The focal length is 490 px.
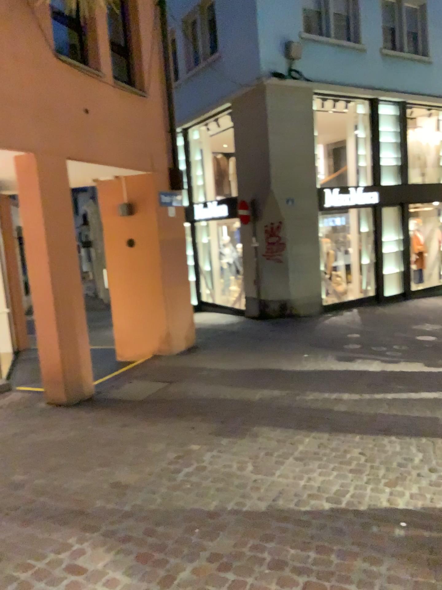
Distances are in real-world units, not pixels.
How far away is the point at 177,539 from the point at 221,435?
1501 mm

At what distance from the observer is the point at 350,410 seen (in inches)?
180

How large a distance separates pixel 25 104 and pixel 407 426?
4517mm

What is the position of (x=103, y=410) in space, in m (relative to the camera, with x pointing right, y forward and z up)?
(-1.15, 4.85, -1.20)

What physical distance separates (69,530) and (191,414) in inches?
79.4

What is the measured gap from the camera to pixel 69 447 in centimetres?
392

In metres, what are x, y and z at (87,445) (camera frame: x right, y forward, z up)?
(-1.07, 3.96, -1.26)

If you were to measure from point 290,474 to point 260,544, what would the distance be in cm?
83

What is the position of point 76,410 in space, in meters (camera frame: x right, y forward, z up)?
(-1.42, 4.86, -1.20)

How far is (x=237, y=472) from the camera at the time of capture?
337 cm

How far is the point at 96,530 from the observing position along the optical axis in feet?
8.89

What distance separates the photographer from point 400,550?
7.97 feet

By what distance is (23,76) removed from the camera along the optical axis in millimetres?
4676

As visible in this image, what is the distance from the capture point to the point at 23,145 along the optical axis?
15.3ft

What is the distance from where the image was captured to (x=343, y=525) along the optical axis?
2.67 meters

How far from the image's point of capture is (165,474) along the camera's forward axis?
11.0 ft
